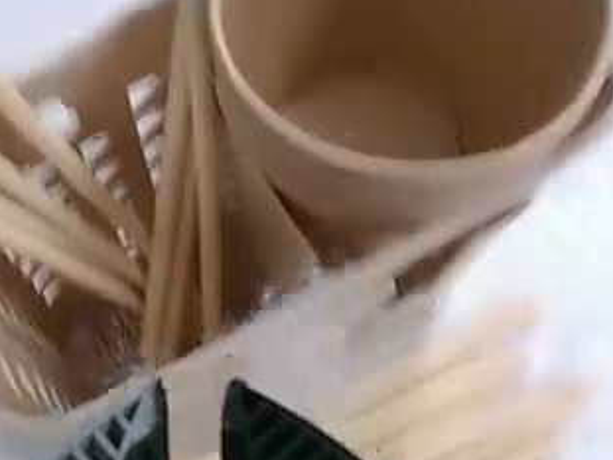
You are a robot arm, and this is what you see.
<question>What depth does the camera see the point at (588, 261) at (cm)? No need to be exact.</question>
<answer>35cm</answer>
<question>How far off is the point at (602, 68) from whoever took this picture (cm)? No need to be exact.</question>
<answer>18cm</answer>
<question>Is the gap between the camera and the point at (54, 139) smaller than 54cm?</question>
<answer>yes</answer>
